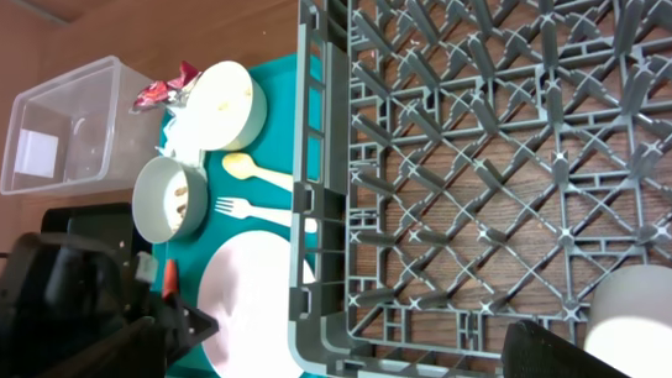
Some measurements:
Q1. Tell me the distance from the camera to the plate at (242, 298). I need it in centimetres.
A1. 49.8 cm

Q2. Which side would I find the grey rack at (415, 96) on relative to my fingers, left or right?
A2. right

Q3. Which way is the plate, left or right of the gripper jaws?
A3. left

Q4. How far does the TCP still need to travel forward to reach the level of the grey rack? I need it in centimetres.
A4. 35.2 cm

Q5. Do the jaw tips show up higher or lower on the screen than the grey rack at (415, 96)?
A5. lower

